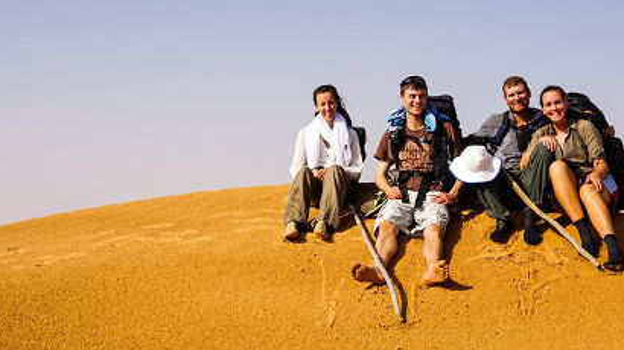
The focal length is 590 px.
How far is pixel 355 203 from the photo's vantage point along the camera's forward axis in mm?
6459

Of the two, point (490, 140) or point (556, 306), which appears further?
point (490, 140)

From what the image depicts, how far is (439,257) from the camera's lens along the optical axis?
16.2 feet

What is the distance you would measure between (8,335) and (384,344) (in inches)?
113

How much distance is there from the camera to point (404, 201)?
17.9ft

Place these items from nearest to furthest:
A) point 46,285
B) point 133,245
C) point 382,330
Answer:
point 382,330
point 46,285
point 133,245

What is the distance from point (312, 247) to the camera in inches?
223

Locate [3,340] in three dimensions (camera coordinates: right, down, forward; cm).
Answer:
(-233, 125, 458)

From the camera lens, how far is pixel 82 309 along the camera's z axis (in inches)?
192

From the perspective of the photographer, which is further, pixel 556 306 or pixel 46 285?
pixel 46 285

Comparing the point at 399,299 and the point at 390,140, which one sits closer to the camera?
the point at 399,299

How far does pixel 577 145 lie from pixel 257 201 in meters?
3.94

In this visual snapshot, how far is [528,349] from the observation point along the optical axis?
13.5 ft

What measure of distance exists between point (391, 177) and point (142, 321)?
2703 mm

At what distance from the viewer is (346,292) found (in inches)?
192

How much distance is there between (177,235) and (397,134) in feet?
8.96

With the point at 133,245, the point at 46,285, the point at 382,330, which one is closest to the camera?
the point at 382,330

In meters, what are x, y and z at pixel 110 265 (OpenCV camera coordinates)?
(-1.87, 0.84, 5.57)

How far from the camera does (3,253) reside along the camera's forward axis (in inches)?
260

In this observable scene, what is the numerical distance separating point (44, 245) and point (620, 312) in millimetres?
5904

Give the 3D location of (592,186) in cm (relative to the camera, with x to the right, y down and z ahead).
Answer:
(244, 10, 499)

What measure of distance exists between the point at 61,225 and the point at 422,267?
17.3ft

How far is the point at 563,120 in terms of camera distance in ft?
17.4
